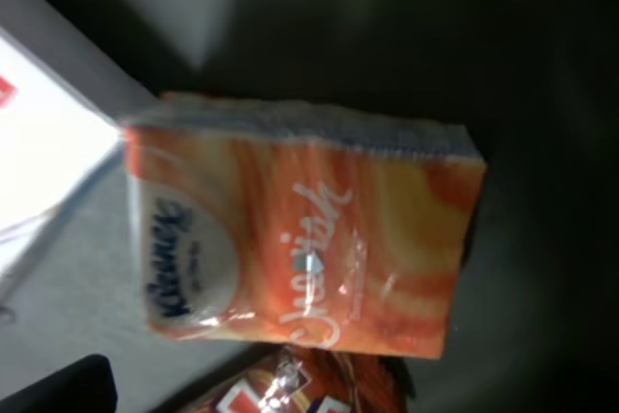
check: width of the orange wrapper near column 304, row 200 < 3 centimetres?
nope

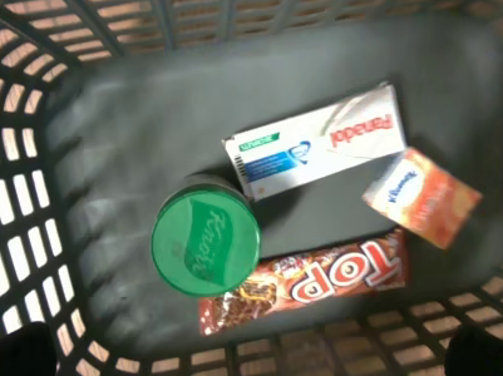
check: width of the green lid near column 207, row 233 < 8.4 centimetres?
yep

